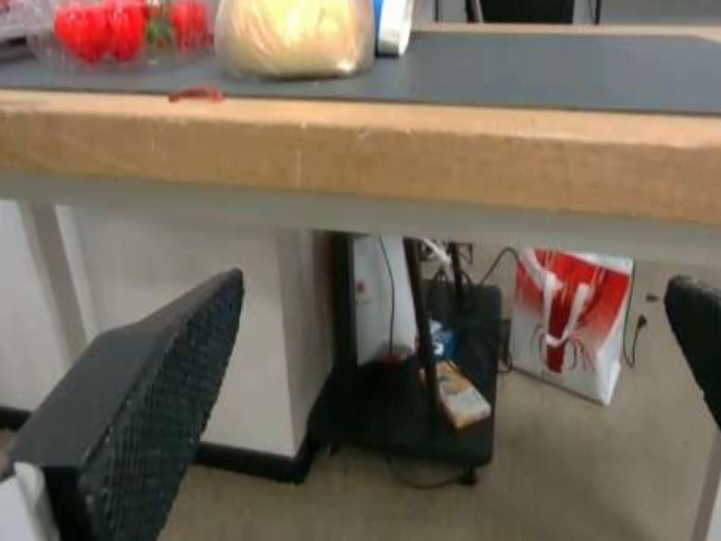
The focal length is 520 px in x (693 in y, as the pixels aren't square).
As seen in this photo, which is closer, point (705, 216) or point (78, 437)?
point (78, 437)

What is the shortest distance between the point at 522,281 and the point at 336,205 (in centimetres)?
121.9

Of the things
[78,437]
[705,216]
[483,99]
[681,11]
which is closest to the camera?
[78,437]

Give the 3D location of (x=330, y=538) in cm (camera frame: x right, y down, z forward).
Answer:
(-5.8, 38.9, 101.3)

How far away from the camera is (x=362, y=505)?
1.074 m

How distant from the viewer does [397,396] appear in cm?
121.6

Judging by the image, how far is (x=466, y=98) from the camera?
20.4 centimetres

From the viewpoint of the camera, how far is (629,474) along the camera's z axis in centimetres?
109.5

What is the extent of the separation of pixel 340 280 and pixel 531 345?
1.894 ft

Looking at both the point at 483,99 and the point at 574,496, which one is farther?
the point at 574,496

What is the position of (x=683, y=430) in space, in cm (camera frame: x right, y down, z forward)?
(78.1, 29.3, 118.8)

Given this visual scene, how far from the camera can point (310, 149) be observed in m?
0.187

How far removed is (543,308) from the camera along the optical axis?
4.260 feet

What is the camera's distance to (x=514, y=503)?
105.0 centimetres

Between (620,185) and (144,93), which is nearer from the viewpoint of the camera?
(620,185)

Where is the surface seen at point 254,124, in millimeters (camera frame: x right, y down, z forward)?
(-39, -40, 192)

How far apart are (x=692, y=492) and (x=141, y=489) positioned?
1257 mm

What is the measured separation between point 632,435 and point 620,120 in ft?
3.989

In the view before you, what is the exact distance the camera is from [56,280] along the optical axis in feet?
3.373

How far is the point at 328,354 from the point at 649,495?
0.752 m

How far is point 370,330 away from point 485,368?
1.025 feet

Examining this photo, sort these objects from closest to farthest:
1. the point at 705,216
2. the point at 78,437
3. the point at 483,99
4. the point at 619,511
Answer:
the point at 78,437 → the point at 705,216 → the point at 483,99 → the point at 619,511

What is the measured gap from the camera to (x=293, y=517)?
1061 millimetres
